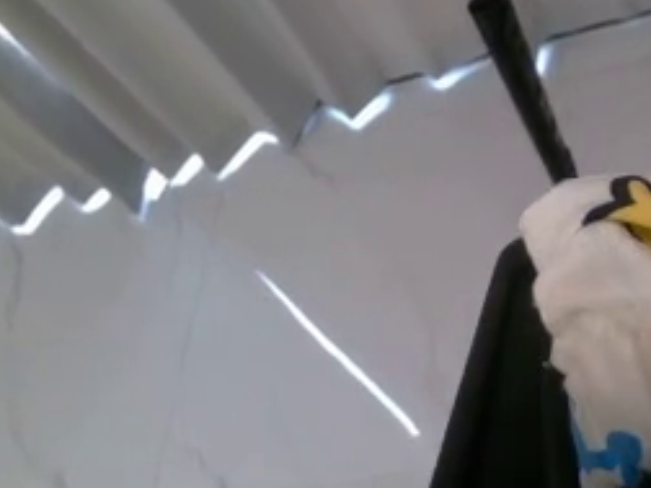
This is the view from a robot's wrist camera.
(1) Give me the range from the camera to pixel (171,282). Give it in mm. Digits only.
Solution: 1837
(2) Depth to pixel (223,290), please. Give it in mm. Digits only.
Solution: 1754
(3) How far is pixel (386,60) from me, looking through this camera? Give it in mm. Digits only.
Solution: 1791
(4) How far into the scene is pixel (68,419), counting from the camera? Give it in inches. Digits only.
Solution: 69.1
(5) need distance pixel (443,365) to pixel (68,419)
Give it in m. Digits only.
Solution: 0.790
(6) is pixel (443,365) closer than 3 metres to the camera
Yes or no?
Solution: yes
